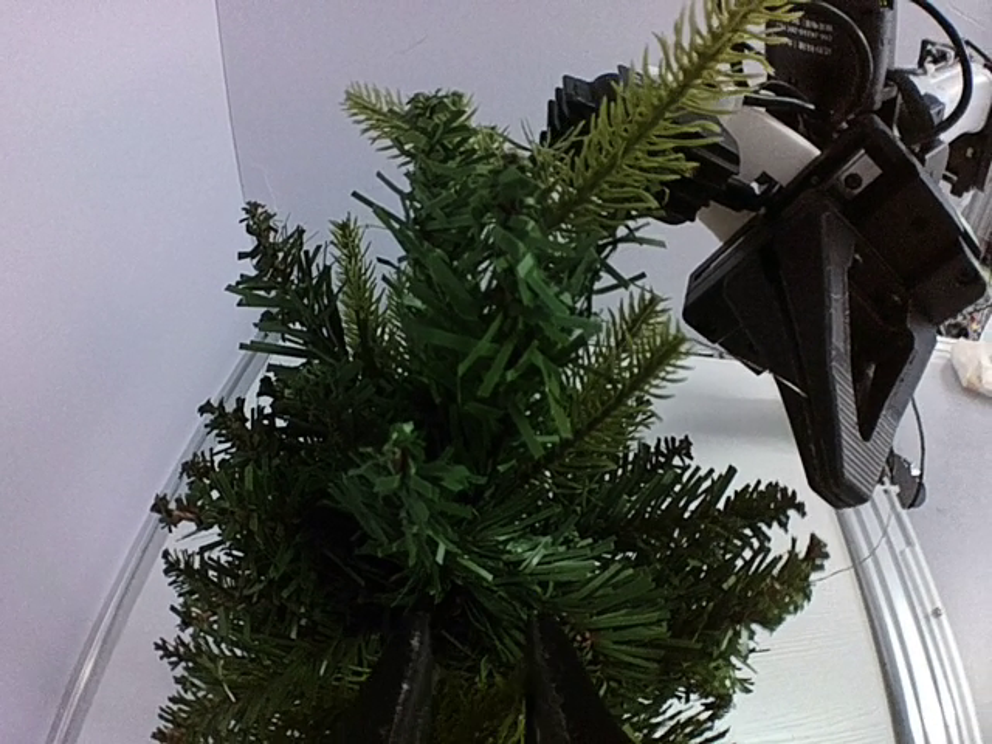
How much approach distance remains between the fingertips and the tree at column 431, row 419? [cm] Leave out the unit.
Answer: 2.9
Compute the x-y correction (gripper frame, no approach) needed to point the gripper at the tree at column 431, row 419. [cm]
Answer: left 1.0, up 3.2
